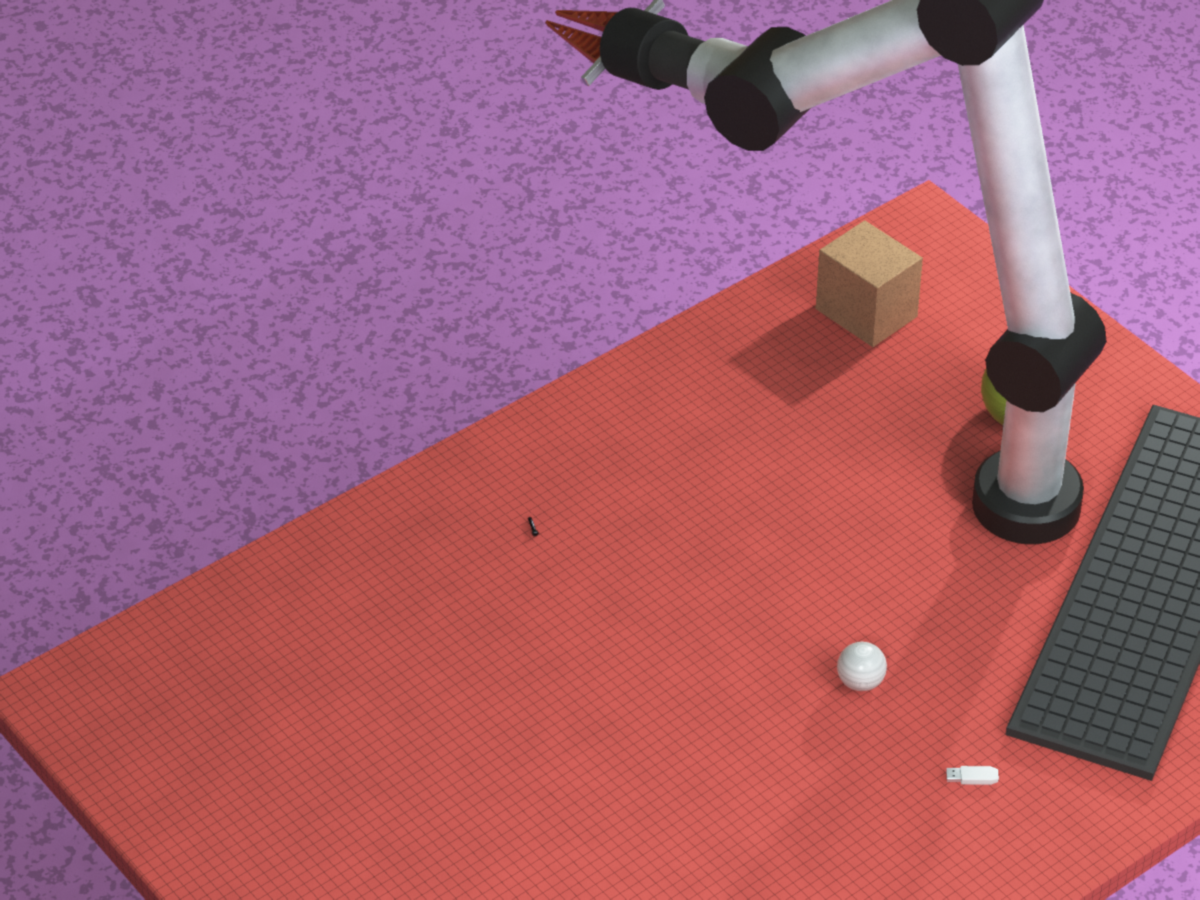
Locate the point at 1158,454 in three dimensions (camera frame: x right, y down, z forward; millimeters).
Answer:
(514, 4, 3120)

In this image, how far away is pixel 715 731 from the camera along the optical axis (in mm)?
2903

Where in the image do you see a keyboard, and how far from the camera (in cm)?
(1127, 615), 297.7 cm

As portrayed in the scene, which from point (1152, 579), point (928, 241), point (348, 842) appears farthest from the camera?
point (928, 241)

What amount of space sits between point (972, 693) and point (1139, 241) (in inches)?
59.11

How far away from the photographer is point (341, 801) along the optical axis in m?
2.85

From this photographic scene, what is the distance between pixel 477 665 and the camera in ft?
9.70

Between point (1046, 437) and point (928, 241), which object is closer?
point (1046, 437)

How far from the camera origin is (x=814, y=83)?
9.275ft

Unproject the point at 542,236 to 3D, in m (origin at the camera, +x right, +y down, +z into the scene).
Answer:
(-0.073, -0.272, 4.317)

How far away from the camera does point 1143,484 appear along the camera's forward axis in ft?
10.15

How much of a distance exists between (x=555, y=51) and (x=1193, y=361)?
3.275ft

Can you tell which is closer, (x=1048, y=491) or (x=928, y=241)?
(x=1048, y=491)

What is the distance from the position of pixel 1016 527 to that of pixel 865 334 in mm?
296

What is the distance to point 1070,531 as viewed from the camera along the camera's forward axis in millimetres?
3074

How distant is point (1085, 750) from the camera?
2.87 m

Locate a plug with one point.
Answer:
(972, 775)

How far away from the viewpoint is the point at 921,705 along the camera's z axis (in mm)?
2924

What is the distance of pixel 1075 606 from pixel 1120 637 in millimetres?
51
